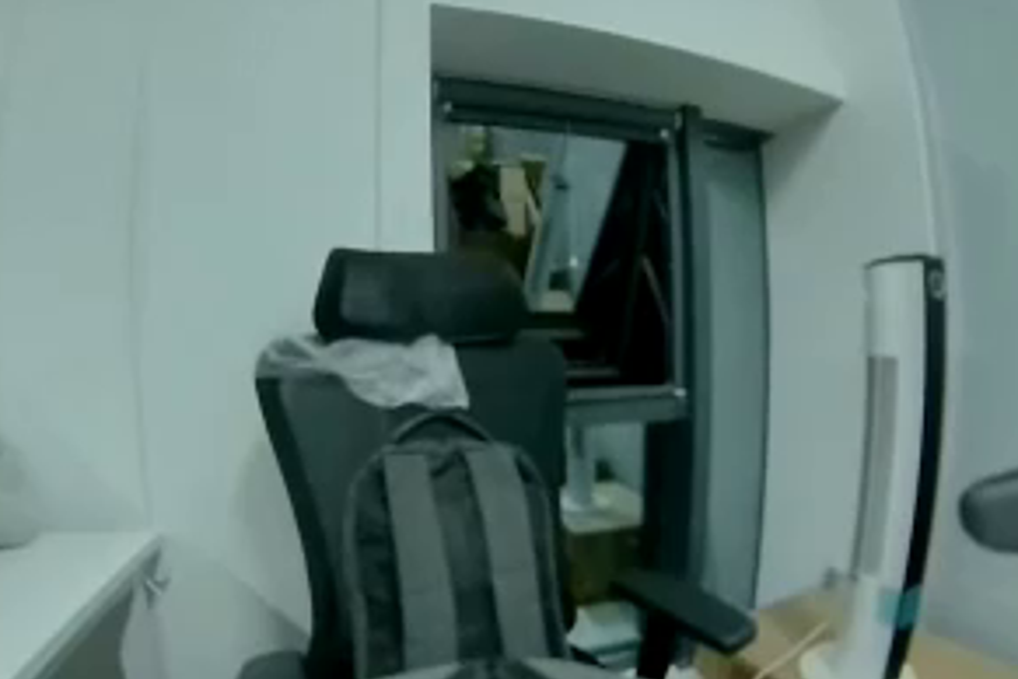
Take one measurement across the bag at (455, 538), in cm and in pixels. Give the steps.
Actual size ≈ 28.6 cm
Edge pixels: (343, 551), (558, 527)
Size in pixels = √((558 − 343)² + (551 − 527)²) = 216 px
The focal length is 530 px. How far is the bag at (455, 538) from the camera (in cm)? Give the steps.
Distance = focal length × actual size ÷ size in pixels = 530 × 28.6 ÷ 216 = 70.2 cm
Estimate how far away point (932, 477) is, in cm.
83.7
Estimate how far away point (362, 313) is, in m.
0.891
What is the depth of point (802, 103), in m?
1.371
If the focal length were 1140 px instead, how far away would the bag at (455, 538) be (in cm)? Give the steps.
Distance = focal length × actual size ÷ size in pixels = 1140 × 28.6 ÷ 216 = 150.9 cm
